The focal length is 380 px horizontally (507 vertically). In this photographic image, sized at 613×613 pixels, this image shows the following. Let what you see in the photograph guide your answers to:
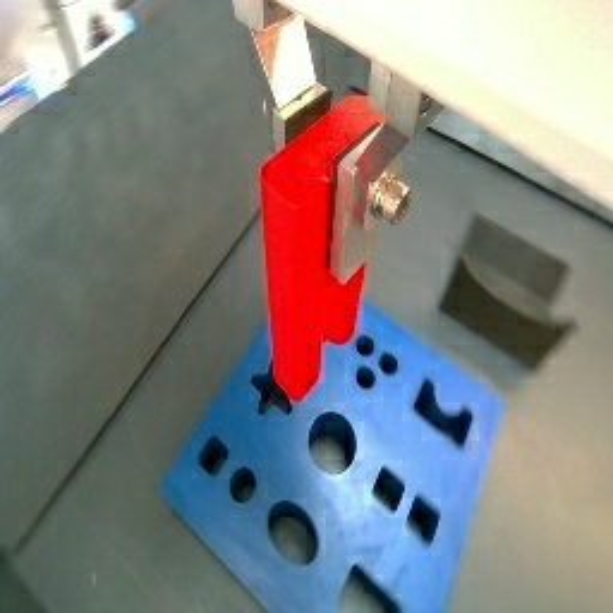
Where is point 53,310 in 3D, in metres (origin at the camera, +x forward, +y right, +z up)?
(0.350, -0.231, -0.001)

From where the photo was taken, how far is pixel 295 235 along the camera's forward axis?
0.401 ft

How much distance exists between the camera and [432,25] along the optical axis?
71 mm

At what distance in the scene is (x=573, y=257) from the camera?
48.6 cm

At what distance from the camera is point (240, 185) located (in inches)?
19.12

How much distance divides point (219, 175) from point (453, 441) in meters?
0.35

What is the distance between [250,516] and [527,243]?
394 millimetres

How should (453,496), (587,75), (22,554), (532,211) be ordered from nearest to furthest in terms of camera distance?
(587,75) → (453,496) → (22,554) → (532,211)

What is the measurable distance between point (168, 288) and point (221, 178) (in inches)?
4.86

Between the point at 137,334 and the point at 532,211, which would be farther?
the point at 532,211

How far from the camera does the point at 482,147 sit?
0.56 metres

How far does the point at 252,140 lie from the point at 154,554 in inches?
14.85

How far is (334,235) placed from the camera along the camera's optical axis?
0.13 metres

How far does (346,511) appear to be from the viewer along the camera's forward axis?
309mm

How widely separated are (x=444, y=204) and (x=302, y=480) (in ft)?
1.18

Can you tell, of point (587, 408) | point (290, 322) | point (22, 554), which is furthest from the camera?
point (587, 408)

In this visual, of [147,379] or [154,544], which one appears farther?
[147,379]

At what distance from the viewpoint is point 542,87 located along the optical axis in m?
0.06

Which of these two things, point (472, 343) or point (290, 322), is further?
point (472, 343)

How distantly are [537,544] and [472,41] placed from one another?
391 mm

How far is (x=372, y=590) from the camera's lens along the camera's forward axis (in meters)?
0.31

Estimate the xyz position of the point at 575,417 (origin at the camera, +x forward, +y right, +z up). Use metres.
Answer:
(0.396, 0.295, -0.087)

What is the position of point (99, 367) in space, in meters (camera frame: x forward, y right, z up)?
(0.375, -0.201, -0.044)
